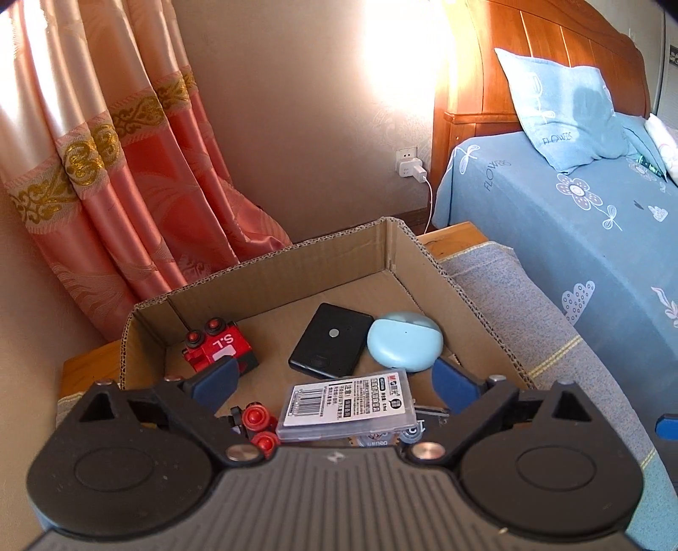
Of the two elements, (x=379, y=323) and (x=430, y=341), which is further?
(x=379, y=323)

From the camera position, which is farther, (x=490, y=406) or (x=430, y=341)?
(x=430, y=341)

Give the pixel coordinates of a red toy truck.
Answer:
[220,348]

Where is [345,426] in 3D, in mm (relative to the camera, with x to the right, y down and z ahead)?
(6, 90, 188)

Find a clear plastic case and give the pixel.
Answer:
[345, 403]

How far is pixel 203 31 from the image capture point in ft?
1.798

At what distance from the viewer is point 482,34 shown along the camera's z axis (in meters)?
0.620

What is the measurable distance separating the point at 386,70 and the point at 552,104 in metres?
0.531

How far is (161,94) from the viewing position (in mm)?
413

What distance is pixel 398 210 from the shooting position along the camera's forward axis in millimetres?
1184

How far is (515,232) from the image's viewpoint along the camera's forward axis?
0.686 metres

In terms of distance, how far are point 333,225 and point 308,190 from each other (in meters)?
0.178

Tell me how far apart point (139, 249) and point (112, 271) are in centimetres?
4.9

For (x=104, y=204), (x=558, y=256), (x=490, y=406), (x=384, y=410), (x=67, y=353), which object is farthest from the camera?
(x=558, y=256)

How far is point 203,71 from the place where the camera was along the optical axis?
0.622 m

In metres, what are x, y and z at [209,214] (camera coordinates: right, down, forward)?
(-0.235, -0.132, 0.547)

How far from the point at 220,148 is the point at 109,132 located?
550mm

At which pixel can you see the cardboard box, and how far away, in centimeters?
[424,263], 24.5 centimeters

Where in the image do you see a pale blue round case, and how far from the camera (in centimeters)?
(403,339), 23.0 centimeters

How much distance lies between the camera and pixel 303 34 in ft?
2.133

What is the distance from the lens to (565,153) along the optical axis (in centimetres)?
68.5
